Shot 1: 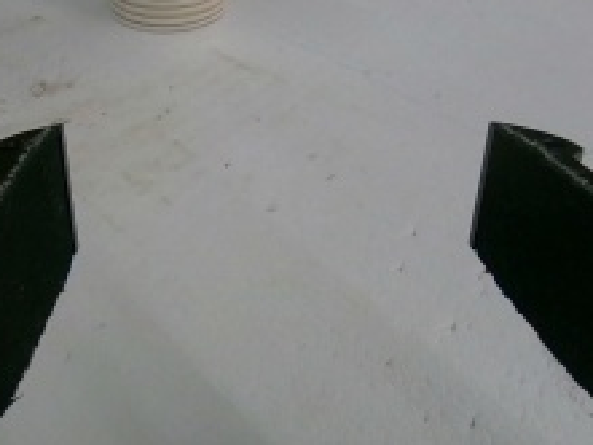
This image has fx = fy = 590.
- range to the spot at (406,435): 7 inches
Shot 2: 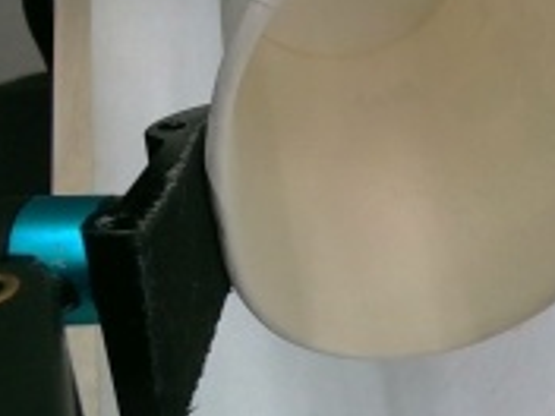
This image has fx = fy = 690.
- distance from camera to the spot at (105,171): 9 inches
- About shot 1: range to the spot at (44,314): 4 inches
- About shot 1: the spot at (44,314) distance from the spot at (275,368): 4 inches
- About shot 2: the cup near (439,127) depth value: 5 inches
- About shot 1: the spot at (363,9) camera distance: 14 inches
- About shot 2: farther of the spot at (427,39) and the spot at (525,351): the spot at (525,351)
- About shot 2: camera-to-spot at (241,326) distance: 8 inches
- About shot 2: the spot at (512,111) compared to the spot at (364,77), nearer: the spot at (512,111)
